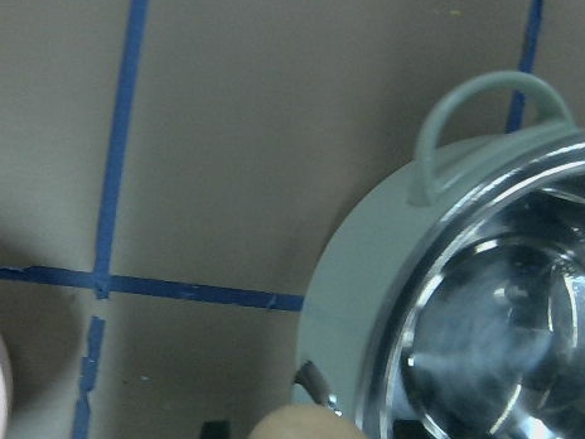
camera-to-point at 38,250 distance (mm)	335
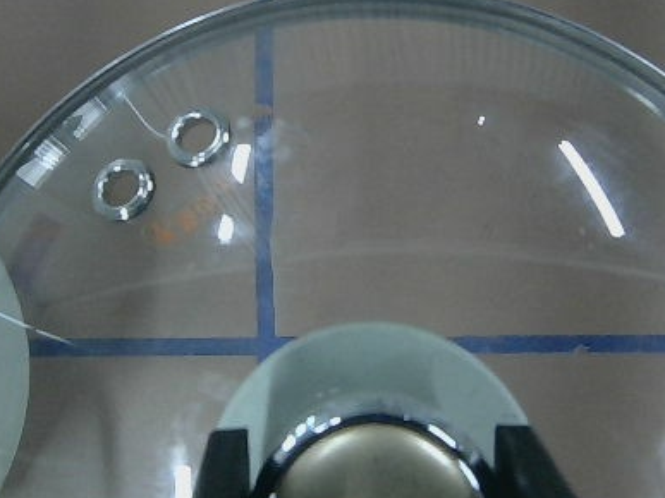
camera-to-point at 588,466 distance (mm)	458
